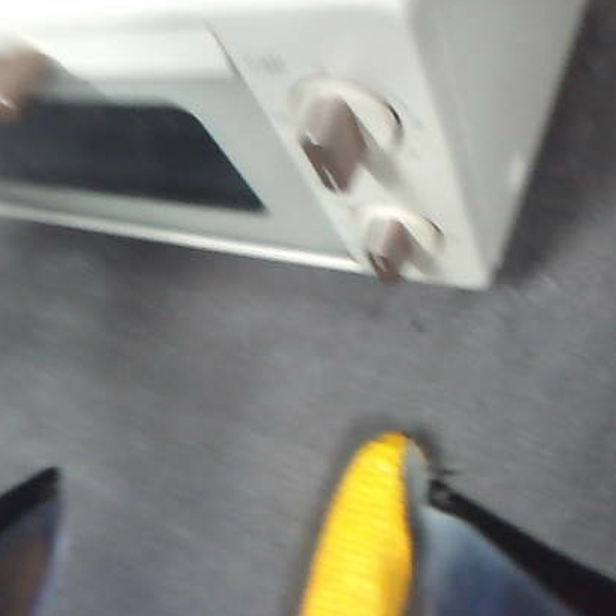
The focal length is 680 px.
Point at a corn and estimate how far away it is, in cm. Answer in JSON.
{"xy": [354, 583], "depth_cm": 28.7}
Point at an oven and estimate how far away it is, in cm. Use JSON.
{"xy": [195, 83], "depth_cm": 23.9}
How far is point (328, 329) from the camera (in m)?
0.370
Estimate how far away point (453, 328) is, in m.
0.341
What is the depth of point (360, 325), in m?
0.363
